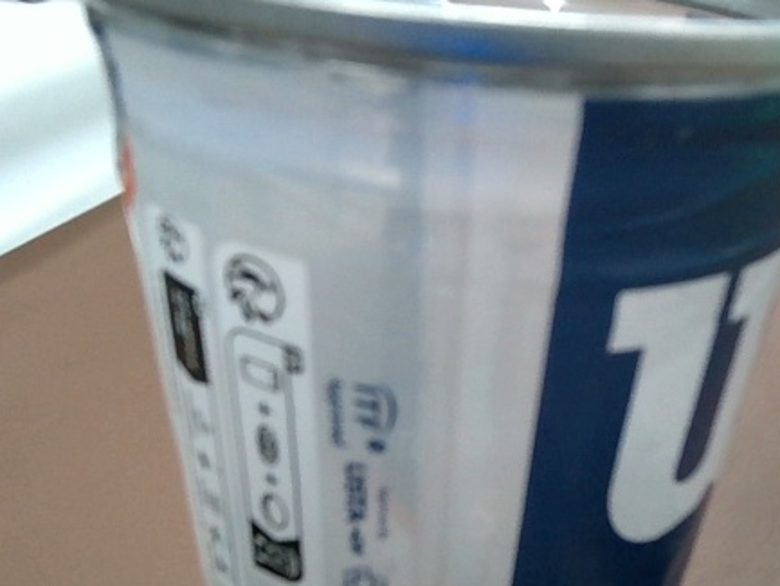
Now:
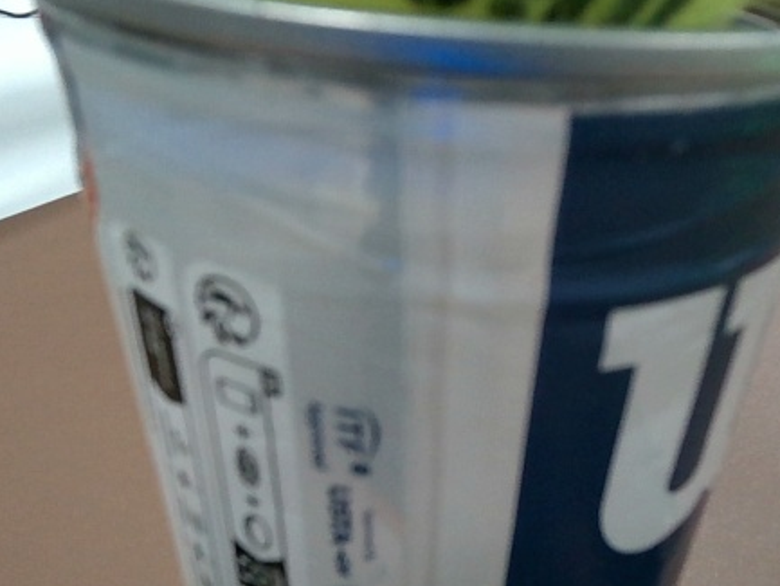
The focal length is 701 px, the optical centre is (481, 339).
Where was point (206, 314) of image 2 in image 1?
moved
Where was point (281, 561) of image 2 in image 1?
moved
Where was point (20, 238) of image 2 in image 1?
[102, 233]
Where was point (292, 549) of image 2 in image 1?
moved
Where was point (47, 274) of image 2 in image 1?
[136, 266]
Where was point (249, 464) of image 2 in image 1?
moved
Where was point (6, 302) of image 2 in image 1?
[106, 294]
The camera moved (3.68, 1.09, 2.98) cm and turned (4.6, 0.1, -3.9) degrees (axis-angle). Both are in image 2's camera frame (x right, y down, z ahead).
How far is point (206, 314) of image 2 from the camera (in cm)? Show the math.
Same point in image 1: it moved, so can't triangulate
Estimated depth: about 6.3 cm
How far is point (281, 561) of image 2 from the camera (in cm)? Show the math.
Same point in image 1: it moved, so can't triangulate
Estimated depth: about 7.4 cm
